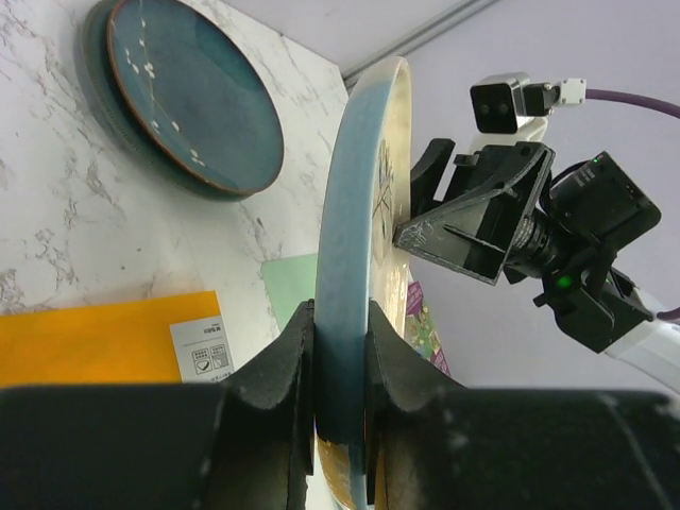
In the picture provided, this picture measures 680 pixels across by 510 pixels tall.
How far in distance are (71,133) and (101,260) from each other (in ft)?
0.35

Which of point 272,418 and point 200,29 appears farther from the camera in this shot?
point 200,29

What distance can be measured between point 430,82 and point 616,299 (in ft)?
2.06

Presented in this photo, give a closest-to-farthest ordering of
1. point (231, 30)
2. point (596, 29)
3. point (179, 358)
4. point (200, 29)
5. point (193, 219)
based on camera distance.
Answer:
point (179, 358)
point (193, 219)
point (200, 29)
point (231, 30)
point (596, 29)

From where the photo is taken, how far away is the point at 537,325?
0.81 m

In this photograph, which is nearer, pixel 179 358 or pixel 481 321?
pixel 179 358

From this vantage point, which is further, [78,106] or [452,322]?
[452,322]

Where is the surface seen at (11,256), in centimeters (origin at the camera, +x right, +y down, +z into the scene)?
(-21.8, 0.0, 26.7)

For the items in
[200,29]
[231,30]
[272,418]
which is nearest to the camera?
[272,418]

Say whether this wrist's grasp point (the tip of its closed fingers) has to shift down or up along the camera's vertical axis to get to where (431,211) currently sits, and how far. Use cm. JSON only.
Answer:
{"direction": "up", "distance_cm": 4.6}

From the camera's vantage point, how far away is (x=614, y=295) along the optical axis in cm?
35.2

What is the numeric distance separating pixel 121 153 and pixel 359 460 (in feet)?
1.15

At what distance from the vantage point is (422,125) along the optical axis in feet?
2.82

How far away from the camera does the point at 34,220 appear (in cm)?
28.6

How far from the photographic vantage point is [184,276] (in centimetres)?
37.7

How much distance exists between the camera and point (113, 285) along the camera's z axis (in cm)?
31.8

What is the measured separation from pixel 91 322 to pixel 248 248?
0.624 ft

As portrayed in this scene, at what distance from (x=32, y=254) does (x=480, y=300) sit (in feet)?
2.49

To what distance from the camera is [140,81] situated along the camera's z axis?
373 millimetres

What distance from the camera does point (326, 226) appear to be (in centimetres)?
11.4

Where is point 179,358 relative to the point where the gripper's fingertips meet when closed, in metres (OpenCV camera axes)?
(-0.130, 0.062, 0.176)

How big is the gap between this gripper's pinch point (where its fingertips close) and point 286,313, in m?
0.34

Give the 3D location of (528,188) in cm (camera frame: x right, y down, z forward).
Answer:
(12.2, -4.5, 27.7)

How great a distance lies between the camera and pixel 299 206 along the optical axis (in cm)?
57.2

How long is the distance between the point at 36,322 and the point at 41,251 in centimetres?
5.1

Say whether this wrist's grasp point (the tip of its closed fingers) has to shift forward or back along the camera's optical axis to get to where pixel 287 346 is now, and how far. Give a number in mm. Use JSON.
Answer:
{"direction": "back", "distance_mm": 52}

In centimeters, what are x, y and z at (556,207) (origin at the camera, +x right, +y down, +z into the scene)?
(17.4, -4.0, 34.2)
